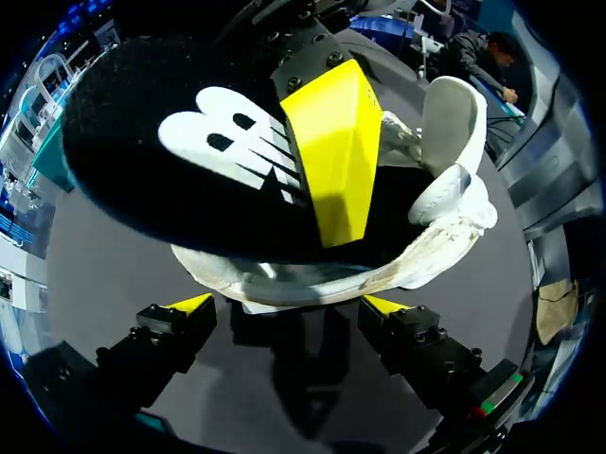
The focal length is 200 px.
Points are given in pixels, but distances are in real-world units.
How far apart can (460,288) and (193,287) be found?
11.16 inches

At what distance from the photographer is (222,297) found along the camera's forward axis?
0.166 meters

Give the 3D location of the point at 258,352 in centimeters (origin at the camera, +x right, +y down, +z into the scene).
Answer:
(-3.3, 11.0, 14.9)

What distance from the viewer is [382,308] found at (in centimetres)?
9.3

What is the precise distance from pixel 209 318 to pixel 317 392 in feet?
0.407

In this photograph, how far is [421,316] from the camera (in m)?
0.070

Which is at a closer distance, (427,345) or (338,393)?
(427,345)

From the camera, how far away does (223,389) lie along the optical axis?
0.133m

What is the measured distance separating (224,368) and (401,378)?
169mm

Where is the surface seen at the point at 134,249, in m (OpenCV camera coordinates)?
(-0.193, 0.027, 0.181)

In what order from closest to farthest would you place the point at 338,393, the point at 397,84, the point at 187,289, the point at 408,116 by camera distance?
the point at 338,393 → the point at 187,289 → the point at 408,116 → the point at 397,84

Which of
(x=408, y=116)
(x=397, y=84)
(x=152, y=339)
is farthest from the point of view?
(x=397, y=84)

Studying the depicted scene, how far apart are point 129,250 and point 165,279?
0.242ft

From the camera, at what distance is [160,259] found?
0.177 meters

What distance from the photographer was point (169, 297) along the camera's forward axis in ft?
0.537

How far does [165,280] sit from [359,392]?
0.726 feet

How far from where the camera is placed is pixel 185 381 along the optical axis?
0.435 ft

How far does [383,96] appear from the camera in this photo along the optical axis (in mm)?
269

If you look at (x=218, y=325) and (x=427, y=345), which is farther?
(x=218, y=325)

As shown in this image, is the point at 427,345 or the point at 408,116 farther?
the point at 408,116

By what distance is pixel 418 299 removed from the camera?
161 mm

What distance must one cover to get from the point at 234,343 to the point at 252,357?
0.021 metres

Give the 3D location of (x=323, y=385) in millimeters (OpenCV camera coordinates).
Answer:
(24, 142, 137)
